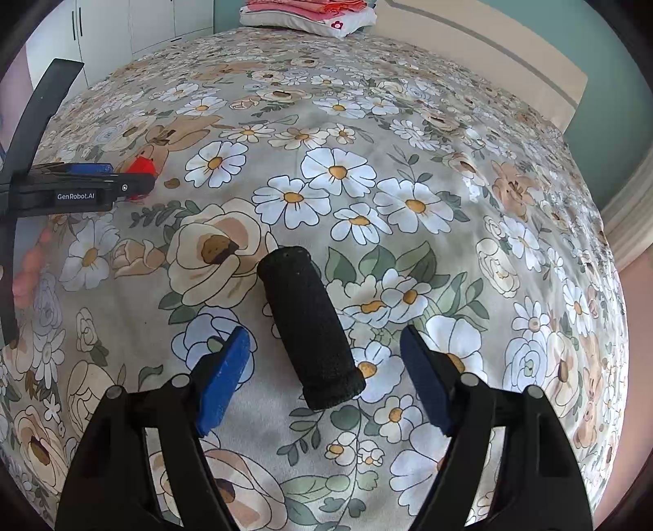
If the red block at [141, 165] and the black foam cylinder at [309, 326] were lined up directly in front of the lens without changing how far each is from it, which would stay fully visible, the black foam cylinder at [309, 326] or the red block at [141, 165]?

the black foam cylinder

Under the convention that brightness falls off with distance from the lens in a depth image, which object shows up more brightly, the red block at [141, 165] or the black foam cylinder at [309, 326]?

the black foam cylinder

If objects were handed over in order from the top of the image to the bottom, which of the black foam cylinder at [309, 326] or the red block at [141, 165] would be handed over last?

the black foam cylinder

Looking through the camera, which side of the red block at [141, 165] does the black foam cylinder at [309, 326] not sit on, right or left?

left

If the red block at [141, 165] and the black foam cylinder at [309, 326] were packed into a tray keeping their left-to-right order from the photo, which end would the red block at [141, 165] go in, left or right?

left

